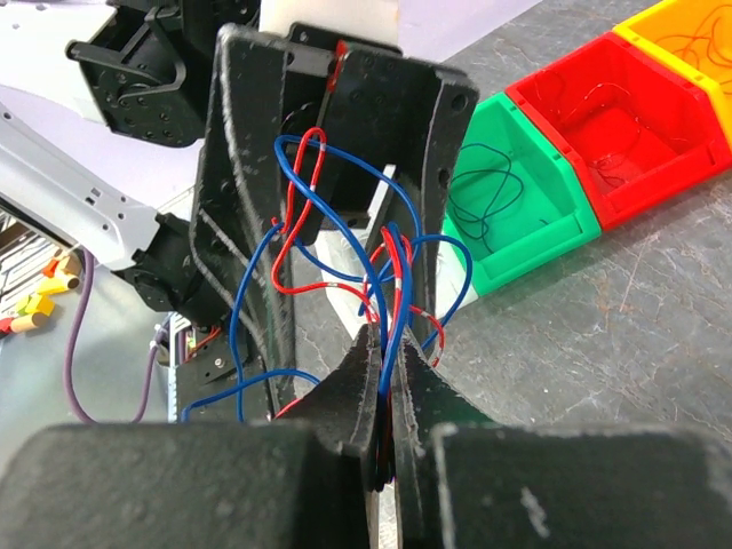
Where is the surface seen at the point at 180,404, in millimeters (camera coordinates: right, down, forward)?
(-210, 148, 571)

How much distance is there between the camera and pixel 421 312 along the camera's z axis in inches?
8.32

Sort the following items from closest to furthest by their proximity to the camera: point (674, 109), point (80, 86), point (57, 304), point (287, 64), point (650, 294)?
point (287, 64)
point (80, 86)
point (650, 294)
point (674, 109)
point (57, 304)

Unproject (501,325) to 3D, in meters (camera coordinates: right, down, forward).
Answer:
(0.125, 0.047, 0.447)

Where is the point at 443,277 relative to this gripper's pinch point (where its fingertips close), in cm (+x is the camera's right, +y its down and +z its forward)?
(6.7, -1.5, 31.2)

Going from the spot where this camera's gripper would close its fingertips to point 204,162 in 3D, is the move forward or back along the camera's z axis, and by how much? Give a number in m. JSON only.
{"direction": "forward", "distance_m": 0.047}

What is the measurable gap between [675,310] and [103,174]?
803 mm

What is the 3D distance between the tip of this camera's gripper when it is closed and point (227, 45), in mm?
106

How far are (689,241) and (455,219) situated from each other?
222 millimetres

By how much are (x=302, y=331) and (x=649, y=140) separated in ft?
1.35

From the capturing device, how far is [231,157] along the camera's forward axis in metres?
0.18

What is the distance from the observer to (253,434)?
0.03 metres

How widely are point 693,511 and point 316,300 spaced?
54.9 cm

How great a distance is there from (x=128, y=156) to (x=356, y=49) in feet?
2.33

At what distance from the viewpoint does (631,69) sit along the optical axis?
1.513ft

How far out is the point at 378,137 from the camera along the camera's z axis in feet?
0.72

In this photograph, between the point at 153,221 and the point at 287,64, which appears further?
the point at 153,221

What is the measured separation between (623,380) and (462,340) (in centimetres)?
14.0

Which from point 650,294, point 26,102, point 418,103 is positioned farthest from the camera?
point 26,102

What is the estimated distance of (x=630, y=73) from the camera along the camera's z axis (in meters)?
0.47

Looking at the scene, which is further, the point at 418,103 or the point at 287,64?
the point at 418,103

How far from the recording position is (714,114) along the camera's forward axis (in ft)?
1.28

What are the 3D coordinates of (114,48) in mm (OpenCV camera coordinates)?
(-140, -126, 282)

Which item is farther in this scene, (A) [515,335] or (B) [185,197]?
(B) [185,197]

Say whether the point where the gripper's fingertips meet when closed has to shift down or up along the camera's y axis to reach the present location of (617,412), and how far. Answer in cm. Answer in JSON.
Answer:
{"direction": "down", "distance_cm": 8.7}

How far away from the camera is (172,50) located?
0.857ft

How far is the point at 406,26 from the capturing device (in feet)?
2.45
